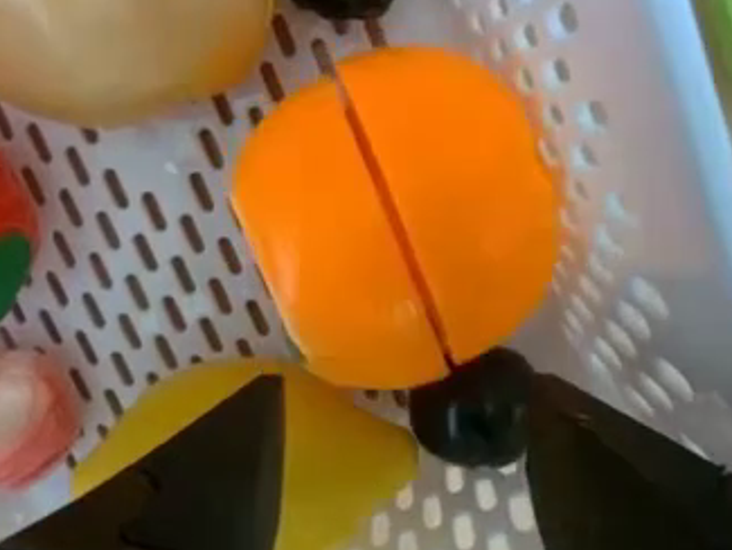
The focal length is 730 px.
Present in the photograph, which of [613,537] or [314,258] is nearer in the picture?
[613,537]

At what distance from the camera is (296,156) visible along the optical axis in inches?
3.97

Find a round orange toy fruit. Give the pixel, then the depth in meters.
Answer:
(390, 208), 0.099 meters

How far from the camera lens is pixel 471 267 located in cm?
10.2

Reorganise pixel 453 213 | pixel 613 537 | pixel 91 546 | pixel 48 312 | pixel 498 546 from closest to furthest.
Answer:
pixel 91 546, pixel 613 537, pixel 453 213, pixel 498 546, pixel 48 312

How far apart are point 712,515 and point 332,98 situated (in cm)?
6.8

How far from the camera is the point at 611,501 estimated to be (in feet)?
0.255

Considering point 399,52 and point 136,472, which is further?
point 399,52

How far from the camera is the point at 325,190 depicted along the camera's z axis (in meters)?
0.100

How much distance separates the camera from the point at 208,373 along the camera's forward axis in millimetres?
131

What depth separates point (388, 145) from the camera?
99 mm

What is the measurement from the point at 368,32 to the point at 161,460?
93mm

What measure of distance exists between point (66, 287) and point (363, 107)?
86mm

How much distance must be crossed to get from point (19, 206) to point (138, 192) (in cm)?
2.4

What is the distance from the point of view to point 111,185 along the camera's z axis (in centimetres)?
14.9

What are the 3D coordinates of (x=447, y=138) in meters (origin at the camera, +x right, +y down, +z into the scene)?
(0.011, -0.019, 0.100)

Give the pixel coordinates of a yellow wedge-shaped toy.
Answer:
(289,458)

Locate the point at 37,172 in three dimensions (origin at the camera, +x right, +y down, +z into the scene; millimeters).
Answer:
(-68, -21, 147)

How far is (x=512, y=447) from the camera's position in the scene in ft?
0.413
